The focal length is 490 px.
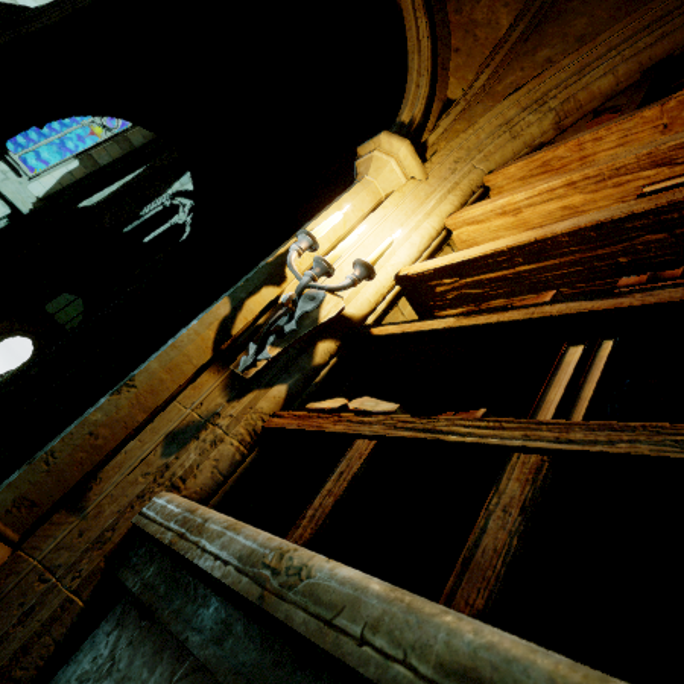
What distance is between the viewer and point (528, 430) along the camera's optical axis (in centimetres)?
114

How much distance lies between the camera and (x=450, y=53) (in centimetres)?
374

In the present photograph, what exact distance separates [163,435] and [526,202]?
2095 millimetres

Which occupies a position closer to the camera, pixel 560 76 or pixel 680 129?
pixel 680 129

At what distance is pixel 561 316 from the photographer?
1.42m

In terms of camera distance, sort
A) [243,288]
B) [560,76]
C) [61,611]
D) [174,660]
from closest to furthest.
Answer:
[174,660] < [61,611] < [243,288] < [560,76]

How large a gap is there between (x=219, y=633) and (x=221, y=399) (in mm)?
1126

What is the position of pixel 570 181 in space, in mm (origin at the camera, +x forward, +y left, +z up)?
(2281, -1136, 795)

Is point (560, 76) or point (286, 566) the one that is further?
point (560, 76)

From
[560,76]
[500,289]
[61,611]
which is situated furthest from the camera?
[560,76]

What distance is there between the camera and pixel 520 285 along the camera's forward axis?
2.16m

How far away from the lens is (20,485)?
6.32 ft

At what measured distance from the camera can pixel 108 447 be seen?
208 centimetres

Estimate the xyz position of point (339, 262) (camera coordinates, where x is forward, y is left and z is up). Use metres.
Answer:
(2.67, 0.00, 0.44)

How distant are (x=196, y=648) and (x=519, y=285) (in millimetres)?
1807

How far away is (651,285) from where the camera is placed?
1.33 metres

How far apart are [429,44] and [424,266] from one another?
2151 millimetres

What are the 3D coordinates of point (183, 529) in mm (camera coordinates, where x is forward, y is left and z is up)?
(1555, 473, -571)

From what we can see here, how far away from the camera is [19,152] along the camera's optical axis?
19.5 metres

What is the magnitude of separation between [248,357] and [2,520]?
1.02 m

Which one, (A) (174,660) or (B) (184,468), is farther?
(B) (184,468)

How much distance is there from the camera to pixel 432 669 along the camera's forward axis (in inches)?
28.3

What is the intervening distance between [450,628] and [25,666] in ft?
5.06
